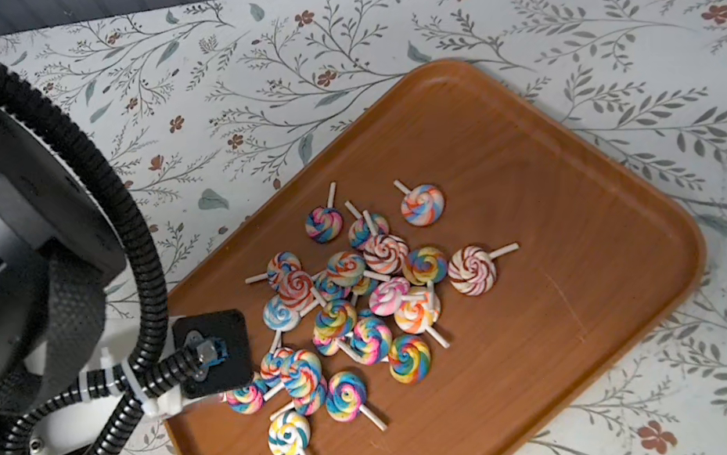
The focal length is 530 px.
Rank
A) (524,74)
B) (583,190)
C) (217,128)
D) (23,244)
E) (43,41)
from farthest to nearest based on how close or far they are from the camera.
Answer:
(43,41) → (217,128) → (524,74) → (583,190) → (23,244)

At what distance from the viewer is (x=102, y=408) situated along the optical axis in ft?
0.577

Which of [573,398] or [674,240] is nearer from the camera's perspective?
[573,398]

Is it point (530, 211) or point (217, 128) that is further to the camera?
point (217, 128)

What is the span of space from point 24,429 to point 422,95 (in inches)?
12.39

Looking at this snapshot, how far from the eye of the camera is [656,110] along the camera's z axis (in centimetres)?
34.1

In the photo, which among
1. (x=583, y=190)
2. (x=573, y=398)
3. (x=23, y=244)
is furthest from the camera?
(x=583, y=190)

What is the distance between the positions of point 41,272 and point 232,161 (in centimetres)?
32.4

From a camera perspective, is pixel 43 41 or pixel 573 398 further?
pixel 43 41

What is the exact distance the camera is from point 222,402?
33.1 centimetres

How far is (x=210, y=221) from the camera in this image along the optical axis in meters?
0.407

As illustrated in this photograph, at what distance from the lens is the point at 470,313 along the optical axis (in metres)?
0.314

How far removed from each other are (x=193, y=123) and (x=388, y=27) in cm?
18.4

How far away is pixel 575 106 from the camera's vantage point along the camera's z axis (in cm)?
35.8

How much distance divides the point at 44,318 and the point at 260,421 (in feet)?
0.731

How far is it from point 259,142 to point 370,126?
0.317 feet

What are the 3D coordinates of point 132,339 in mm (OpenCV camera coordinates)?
(-82, 37, 176)

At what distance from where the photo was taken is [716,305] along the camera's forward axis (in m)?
0.285

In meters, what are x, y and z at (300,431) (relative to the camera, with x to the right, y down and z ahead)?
(-0.039, 0.114, 0.305)

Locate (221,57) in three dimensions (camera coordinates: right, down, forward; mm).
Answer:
(-136, -147, 487)

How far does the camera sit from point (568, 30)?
0.385 m

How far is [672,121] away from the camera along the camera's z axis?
0.335m

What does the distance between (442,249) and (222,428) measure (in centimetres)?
17.6
